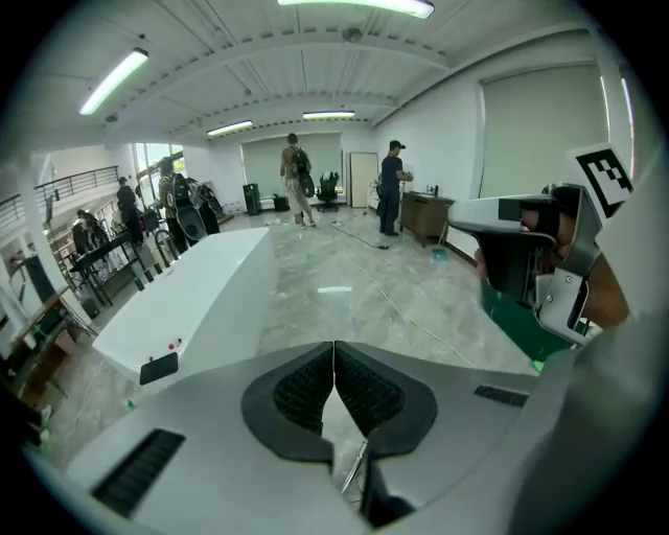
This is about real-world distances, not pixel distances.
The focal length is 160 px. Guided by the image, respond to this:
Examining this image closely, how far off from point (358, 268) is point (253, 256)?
1.184 metres

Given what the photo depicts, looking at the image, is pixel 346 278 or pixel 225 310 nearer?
pixel 225 310

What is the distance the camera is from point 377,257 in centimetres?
206.4

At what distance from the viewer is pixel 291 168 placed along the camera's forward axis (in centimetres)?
263.4

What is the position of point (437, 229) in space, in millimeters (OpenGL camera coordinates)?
(1657, 540, -2206)

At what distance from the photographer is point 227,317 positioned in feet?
2.285

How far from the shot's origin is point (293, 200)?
303.3 centimetres

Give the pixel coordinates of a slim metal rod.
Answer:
(354, 469)

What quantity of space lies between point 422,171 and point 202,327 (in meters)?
3.770

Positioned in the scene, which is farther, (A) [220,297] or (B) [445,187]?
(B) [445,187]

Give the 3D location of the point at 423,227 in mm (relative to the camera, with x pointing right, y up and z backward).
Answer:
(1401, 558, -2203)

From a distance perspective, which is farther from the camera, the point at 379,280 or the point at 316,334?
the point at 379,280

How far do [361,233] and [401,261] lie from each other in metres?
1.156

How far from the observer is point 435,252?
208.0 cm

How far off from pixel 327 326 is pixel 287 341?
12.27 inches

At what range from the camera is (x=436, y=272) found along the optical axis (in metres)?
1.704

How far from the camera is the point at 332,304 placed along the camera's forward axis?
1356 millimetres

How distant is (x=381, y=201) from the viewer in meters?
2.524
